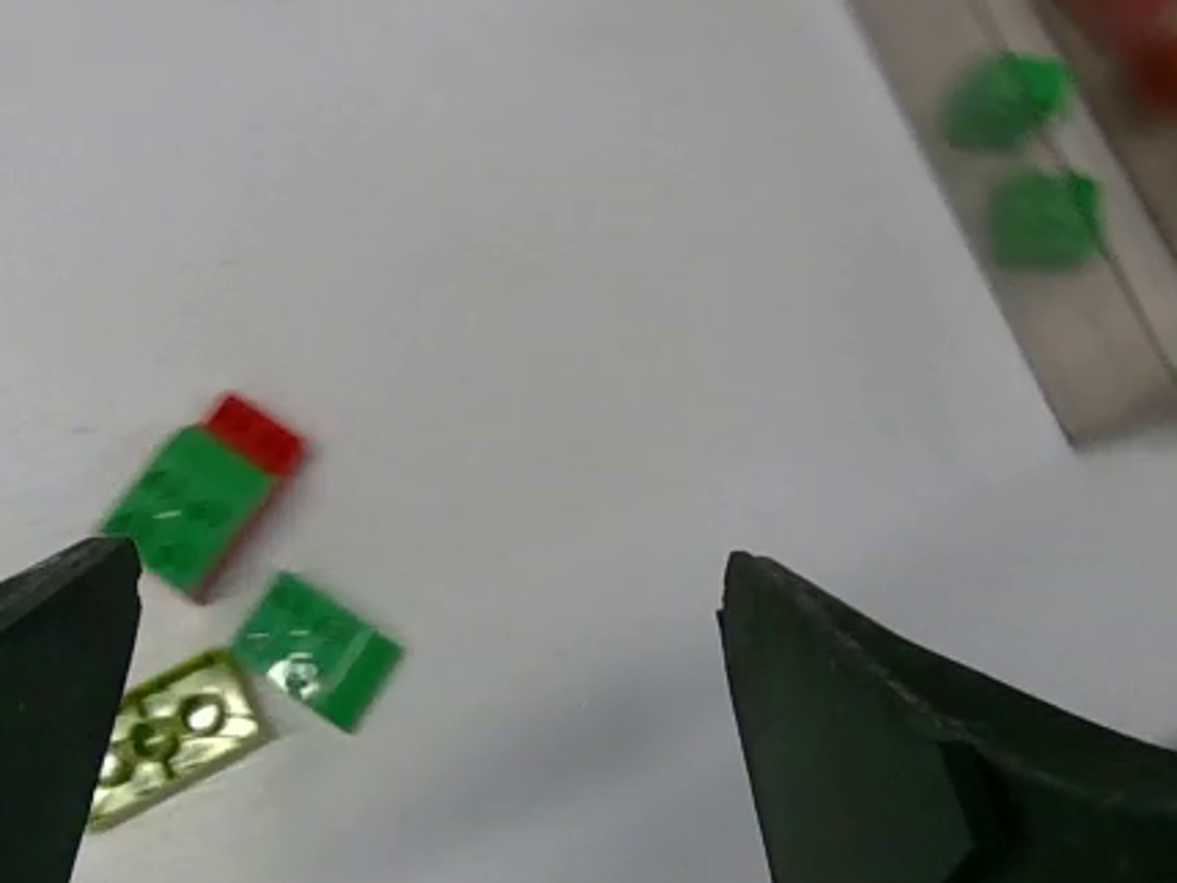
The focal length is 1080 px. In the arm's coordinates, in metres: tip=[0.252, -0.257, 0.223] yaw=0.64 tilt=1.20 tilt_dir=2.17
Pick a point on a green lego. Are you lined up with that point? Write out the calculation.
Green lego: pixel (330, 659)
Where the gripper would land if lowered straight down: (382, 700)
Error right in the picture ≈ -0.017 m
Error up in the picture ≈ 0.010 m
Picture right, in the arm's axes = (cos(yaw), sin(yaw)) = (cos(0.64), sin(0.64)) = (0.802, 0.597)
Picture up, in the arm's axes = (-sin(yaw), cos(yaw)) = (-0.597, 0.802)
Move = error right · picture right + error up · picture up = -0.017 · (0.802, 0.597) + 0.010 · (-0.597, 0.802) = (-0.020, -0.002) m
Goal = tip + move = (0.252, -0.257) + (-0.020, -0.002) = (0.232, -0.259) m
Length of the move = √((-0.020)² + (-0.002)²) = 0.02010 m
Lined up (within 0.02 m)? 0.02010 ≥ 0.02, so no
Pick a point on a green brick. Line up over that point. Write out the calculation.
Green brick: pixel (201, 494)
Where the gripper would land if lowered straight down: (382, 700)
Error right in the picture ≈ -0.057 m
Error up in the picture ≈ 0.056 m
Picture right, in the arm's axes = (cos(yaw), sin(yaw)) = (cos(0.64), sin(0.64)) = (0.802, 0.597)
Picture up, in the arm's axes = (-sin(yaw), cos(yaw)) = (-0.597, 0.802)
Move = error right · picture right + error up · picture up = -0.057 · (0.802, 0.597) + 0.056 · (-0.597, 0.802) = (-0.079, 0.011) m
Goal = tip + move = (0.252, -0.257) + (-0.079, 0.011) = (0.173, -0.246) m
Length of the move = √((-0.079)² + 0.011²) = 0.080 m
Lined up before the move (within 0.02 m)? 0.080 ≥ 0.02, so no
